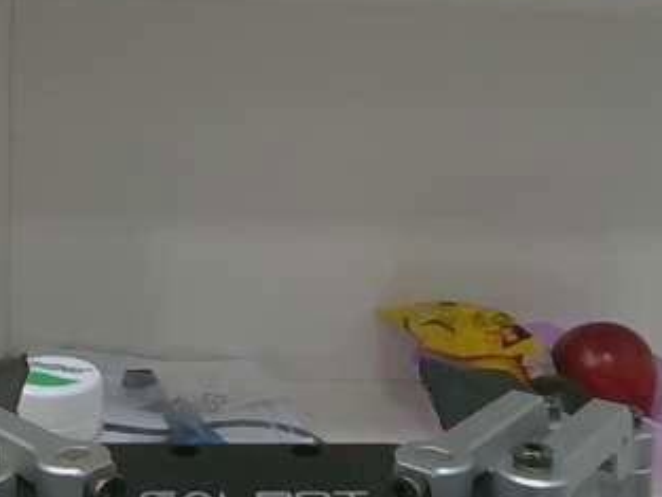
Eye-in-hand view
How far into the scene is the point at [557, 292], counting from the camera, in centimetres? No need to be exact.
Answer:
About 79 centimetres.
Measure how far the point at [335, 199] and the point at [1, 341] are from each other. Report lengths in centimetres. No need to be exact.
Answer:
About 30 centimetres.
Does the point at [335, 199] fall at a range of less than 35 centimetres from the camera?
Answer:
Nope.
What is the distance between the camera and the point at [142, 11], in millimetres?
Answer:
About 649 millimetres.
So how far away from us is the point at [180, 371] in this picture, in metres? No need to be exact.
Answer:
About 0.68 metres.
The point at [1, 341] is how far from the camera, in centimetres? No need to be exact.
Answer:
About 63 centimetres.
